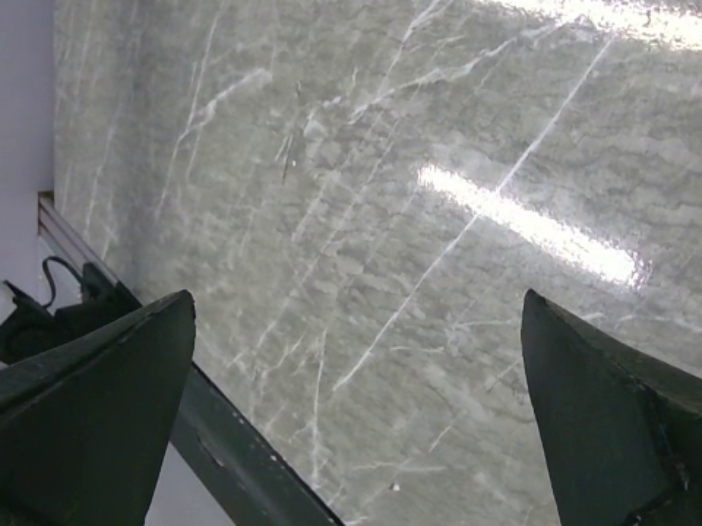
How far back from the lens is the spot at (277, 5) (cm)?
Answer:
41.6 centimeters.
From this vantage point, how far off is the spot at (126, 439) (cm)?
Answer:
11.3 centimeters.
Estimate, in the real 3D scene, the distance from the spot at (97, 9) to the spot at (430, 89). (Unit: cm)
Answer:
48.6 centimeters.
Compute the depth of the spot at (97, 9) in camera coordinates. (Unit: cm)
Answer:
63.7 centimeters.
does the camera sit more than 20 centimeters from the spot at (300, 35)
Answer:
Yes.
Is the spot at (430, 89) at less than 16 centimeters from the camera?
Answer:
No.
